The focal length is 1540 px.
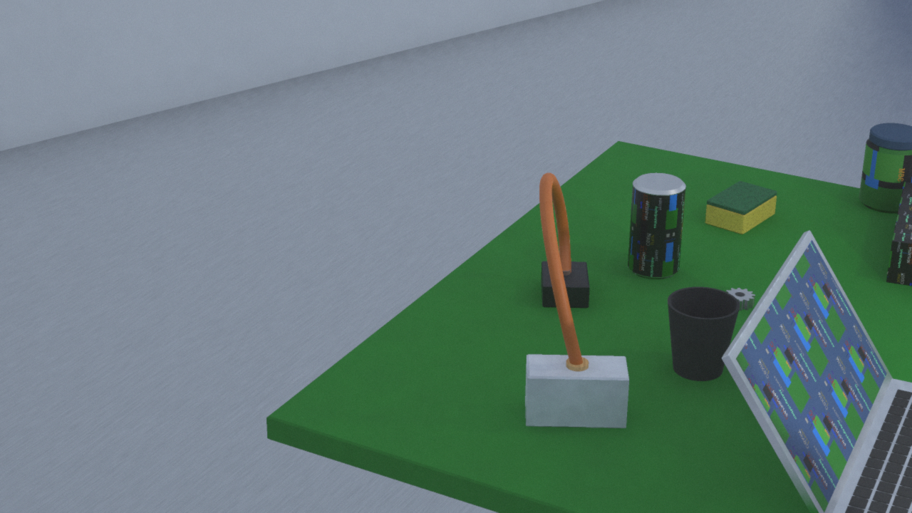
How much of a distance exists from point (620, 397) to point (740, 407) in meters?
0.15

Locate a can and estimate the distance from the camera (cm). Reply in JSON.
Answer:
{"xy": [656, 225], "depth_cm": 191.5}

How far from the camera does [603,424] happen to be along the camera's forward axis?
5.329 ft

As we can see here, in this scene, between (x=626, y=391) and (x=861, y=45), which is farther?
(x=861, y=45)

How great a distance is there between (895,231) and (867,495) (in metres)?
0.55

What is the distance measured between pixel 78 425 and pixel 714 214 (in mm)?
1591

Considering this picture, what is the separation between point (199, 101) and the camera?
4.91 meters

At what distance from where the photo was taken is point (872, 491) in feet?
4.94

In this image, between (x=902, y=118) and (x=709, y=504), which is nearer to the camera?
(x=709, y=504)

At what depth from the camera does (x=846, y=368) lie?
5.308 feet

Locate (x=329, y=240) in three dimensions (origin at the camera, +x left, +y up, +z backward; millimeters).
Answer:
(326, 41, -3968)

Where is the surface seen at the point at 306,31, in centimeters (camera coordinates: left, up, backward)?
(49.5, 74.5, -510.3)

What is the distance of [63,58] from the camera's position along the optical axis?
454.6cm

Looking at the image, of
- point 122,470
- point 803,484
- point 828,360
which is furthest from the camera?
point 122,470

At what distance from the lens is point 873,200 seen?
2.14 m

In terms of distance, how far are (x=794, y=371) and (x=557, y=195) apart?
418mm

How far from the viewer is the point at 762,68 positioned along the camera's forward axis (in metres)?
5.26

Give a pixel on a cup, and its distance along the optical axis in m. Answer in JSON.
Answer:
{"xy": [700, 330], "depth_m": 1.682}

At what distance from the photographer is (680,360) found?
1.72m
